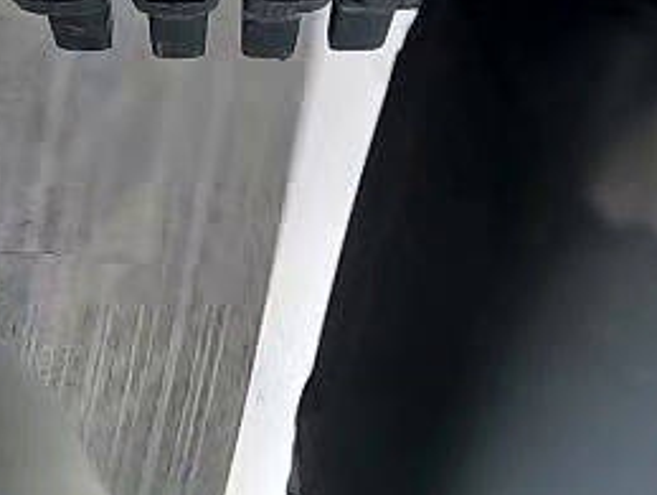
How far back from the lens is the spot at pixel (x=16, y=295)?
673 mm.

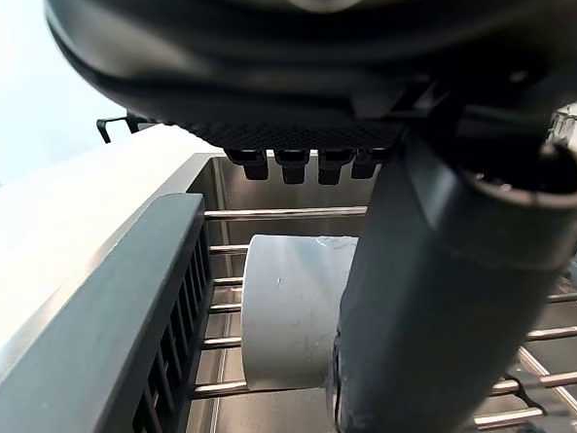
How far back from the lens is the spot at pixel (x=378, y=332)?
65 mm.

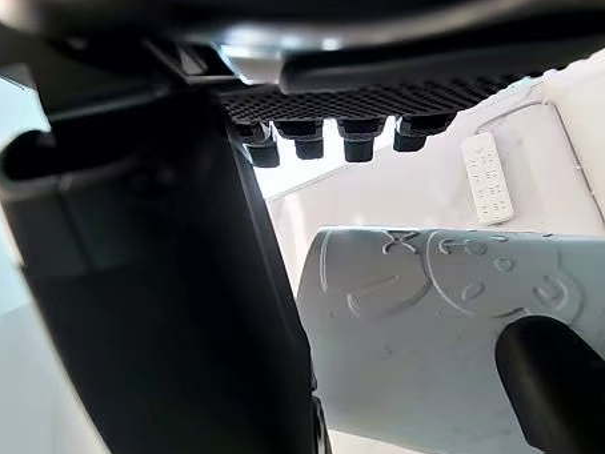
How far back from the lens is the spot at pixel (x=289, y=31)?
49 mm.

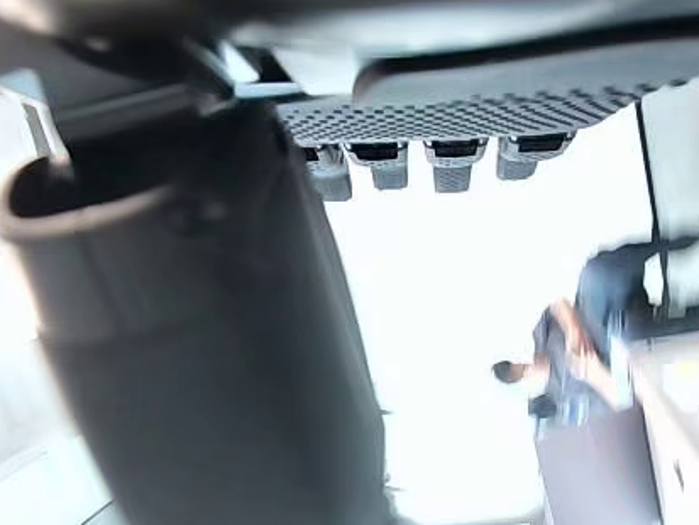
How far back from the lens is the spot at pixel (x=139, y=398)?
63 mm.

